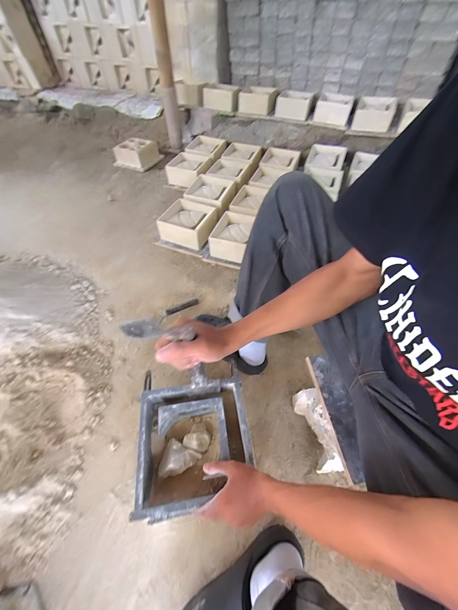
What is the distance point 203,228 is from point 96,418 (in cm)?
80.2

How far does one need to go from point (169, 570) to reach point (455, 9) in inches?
103.25

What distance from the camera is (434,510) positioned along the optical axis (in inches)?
7.82

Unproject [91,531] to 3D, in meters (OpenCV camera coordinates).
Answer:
(-0.302, 0.498, 0.509)

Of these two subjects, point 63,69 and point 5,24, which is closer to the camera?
point 5,24

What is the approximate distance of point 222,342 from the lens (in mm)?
332

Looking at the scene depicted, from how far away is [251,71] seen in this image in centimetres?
186.0

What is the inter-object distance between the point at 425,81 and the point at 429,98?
0.327 feet

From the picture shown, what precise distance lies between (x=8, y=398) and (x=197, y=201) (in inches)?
39.12

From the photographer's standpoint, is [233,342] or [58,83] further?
[58,83]

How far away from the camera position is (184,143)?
1.82 meters

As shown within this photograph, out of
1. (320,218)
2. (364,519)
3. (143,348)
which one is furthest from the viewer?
(143,348)

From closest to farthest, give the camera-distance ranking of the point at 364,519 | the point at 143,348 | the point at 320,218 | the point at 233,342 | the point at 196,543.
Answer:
the point at 364,519 < the point at 233,342 < the point at 320,218 < the point at 196,543 < the point at 143,348

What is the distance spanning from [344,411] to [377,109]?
75.94 inches

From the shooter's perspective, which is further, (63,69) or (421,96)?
(63,69)

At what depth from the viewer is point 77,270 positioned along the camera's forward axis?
3.200 feet

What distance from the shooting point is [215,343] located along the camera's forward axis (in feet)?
1.06

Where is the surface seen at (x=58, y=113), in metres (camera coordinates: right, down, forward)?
(-1.276, -1.433, 1.736)

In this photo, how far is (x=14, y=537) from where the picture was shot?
481 mm

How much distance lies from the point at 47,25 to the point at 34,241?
5.214 ft

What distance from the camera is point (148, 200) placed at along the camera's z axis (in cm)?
128.6

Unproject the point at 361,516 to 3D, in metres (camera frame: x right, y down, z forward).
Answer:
(0.129, 0.207, 0.227)

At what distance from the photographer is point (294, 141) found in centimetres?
164.5
